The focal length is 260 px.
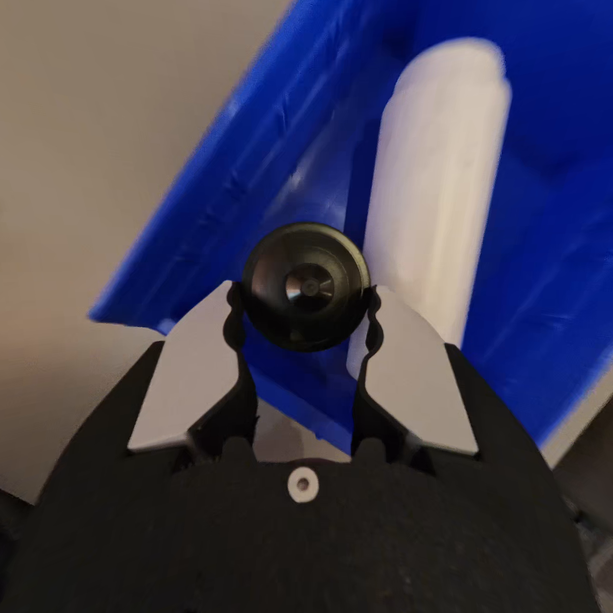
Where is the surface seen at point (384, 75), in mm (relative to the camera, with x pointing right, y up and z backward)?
(61, 180, -201)

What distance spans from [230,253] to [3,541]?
377 mm

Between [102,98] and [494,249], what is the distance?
0.33 metres

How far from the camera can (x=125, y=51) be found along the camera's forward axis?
192 mm

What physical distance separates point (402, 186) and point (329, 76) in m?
0.08

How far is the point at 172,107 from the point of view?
7.79 inches

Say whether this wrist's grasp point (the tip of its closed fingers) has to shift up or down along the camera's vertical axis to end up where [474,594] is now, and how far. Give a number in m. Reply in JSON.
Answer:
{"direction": "down", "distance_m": 0.053}

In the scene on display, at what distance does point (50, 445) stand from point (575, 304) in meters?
0.41

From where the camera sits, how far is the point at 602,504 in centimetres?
81.3

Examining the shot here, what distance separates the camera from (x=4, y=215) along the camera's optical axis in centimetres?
20.1

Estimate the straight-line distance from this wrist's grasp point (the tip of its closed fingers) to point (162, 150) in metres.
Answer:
0.17

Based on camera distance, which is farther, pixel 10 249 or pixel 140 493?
pixel 10 249

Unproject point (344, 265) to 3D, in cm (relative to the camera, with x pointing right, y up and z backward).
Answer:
(1.9, 2.0, -12.5)

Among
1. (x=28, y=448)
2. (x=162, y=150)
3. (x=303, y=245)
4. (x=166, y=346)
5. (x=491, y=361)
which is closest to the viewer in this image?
(x=166, y=346)

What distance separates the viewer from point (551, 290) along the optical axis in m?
0.17

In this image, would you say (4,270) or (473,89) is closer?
(473,89)

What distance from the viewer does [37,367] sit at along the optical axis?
215 millimetres

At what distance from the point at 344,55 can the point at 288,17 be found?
0.07m

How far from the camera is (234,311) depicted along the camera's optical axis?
0.336 ft

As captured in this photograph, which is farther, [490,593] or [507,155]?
[507,155]

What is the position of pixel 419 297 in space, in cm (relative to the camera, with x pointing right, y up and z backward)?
(6.5, 0.5, -14.9)

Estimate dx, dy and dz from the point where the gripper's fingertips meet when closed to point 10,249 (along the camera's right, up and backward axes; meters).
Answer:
(-0.234, 0.035, -0.061)

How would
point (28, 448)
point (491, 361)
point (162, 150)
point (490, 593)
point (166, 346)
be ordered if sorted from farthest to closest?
1. point (28, 448)
2. point (162, 150)
3. point (491, 361)
4. point (166, 346)
5. point (490, 593)

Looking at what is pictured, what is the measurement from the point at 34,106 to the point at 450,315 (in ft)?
1.08

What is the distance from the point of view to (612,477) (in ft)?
2.71

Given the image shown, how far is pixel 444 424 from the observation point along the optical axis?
0.06 metres

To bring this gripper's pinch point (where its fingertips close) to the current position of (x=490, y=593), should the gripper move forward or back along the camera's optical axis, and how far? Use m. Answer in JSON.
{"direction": "back", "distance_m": 0.105}
